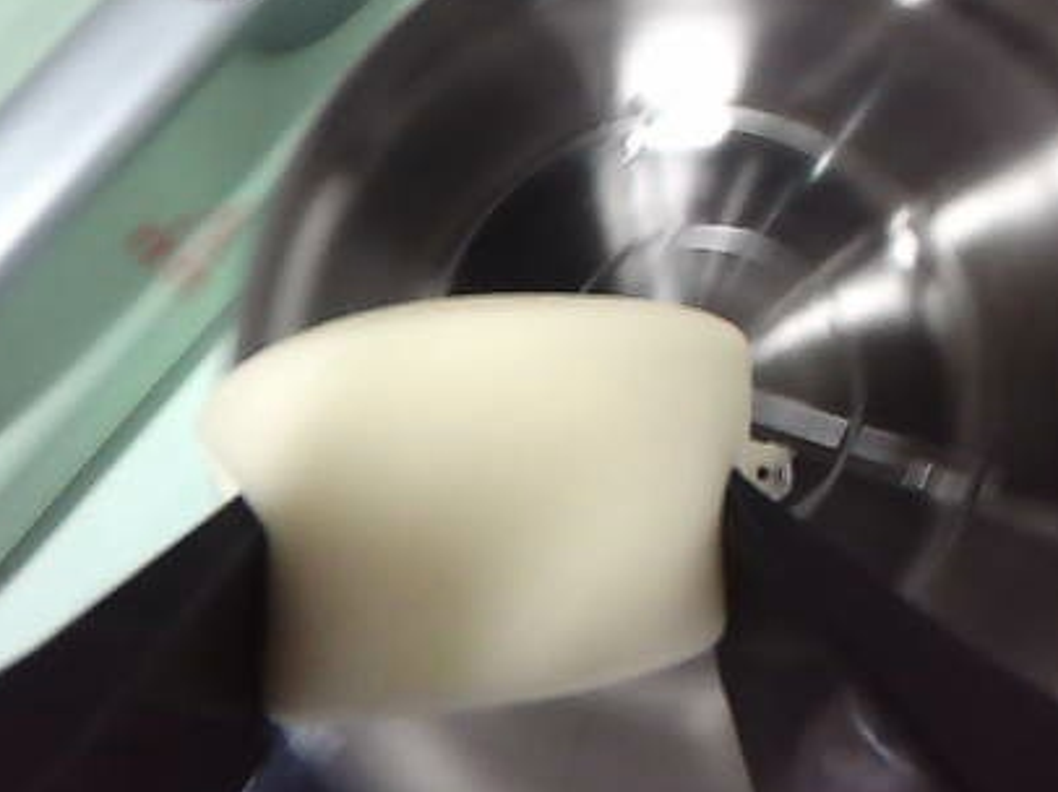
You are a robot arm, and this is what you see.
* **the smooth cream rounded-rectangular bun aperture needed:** 4 cm.
